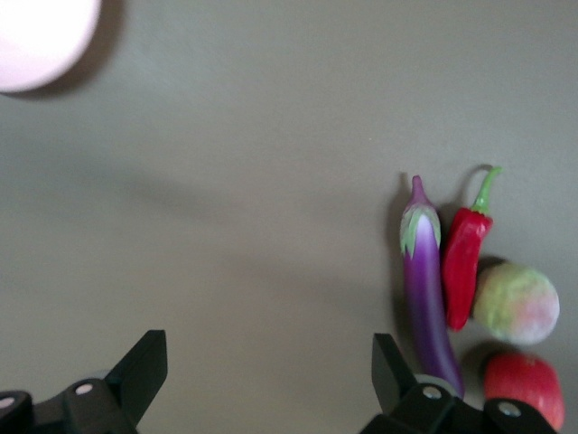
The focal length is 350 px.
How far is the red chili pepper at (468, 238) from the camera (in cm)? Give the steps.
Actual span ≈ 14.6 cm
Opposite edges: (447, 321), (482, 183)
Span in the image = sqrt((482 - 447)^2 + (321 - 183)^2) = 142 px
Depth = focal length * actual span / span in the image = 350 * 14.6 / 142 = 36.0 cm
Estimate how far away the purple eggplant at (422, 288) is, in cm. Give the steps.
Actual span ≈ 3.5 cm
Opposite edges: (405, 291), (440, 285)
Span in the image = sqrt((440 - 405)^2 + (291 - 285)^2) = 36 px
Depth = focal length * actual span / span in the image = 350 * 3.5 / 36 = 34.0 cm
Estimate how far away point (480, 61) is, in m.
0.331
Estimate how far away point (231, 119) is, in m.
0.342
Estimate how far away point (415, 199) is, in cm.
34.1
